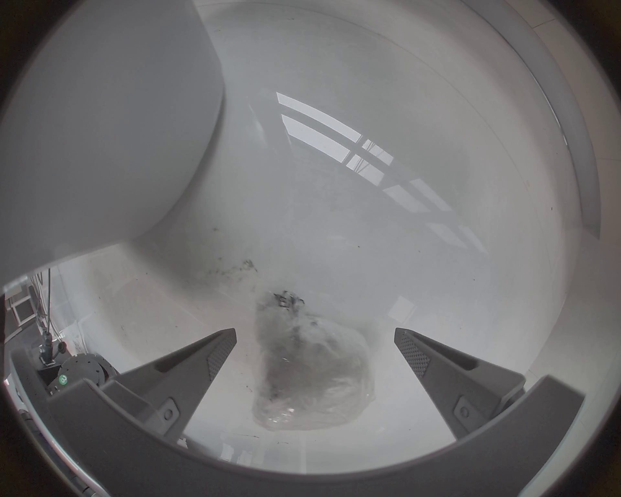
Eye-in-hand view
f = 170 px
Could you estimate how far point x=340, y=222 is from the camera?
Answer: Approximately 12.3 centimetres.
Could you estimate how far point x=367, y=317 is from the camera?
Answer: Approximately 13.2 centimetres.
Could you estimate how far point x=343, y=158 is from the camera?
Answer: Approximately 11.6 centimetres.
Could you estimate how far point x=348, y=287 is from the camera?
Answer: Approximately 12.9 centimetres.
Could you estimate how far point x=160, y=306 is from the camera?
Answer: Approximately 12.0 centimetres.
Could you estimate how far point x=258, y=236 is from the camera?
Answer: Approximately 12.3 centimetres.
